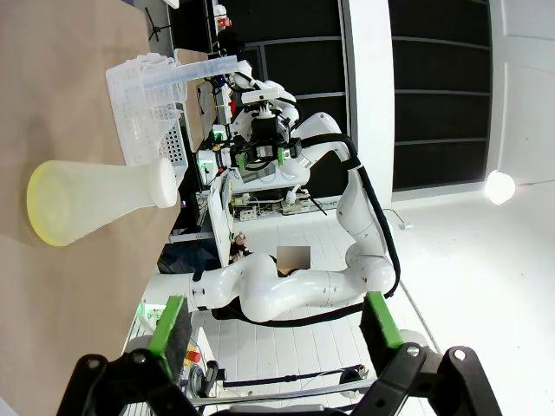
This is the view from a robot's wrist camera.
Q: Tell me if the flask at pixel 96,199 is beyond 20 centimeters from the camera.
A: yes
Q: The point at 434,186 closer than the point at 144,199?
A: no
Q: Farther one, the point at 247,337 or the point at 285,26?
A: the point at 285,26
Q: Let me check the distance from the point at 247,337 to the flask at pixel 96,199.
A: approximately 287 centimeters
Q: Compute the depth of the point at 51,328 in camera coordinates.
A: approximately 28 centimeters
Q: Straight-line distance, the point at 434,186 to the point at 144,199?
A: approximately 529 centimeters
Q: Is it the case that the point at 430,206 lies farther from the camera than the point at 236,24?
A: yes
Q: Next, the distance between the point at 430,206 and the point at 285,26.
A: approximately 338 centimeters
